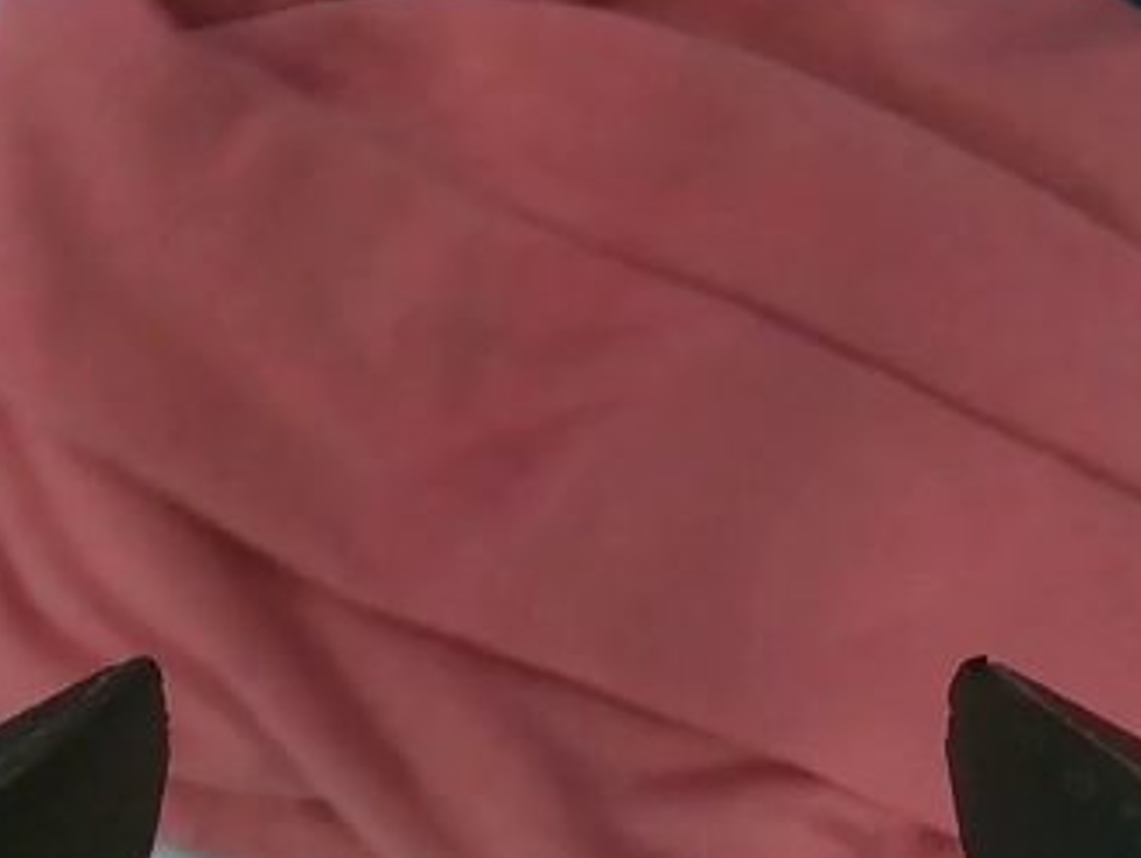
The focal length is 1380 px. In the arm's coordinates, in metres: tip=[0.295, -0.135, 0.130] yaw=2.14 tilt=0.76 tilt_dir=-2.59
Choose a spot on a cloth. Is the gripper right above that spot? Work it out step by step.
Cloth: pixel (582, 295)
Spot straight below the gripper: (553, 622)
Gap right in the picture ≈ 0.004 m
Gap up in the picture ≈ 0.046 m
Picture right, in the arm's axes = (cos(yaw), sin(yaw)) = (cos(2.14), sin(2.14)) = (-0.539, 0.842)
Picture up, in the arm's axes = (-sin(yaw), cos(yaw)) = (-0.842, -0.539)
Move = gap right * picture right + gap up * picture up = 0.004 * (-0.539, 0.842) + 0.046 * (-0.842, -0.539) = (-0.041, -0.021) m
New position = tip + move = (0.295, -0.135) + (-0.041, -0.021) = (0.254, -0.156) m
Distance to move = sqrt((-0.041)^2 + (-0.021)^2) = 0.046 m
Lined up (within 0.02 m)? 0.046 >= 0.02, so no
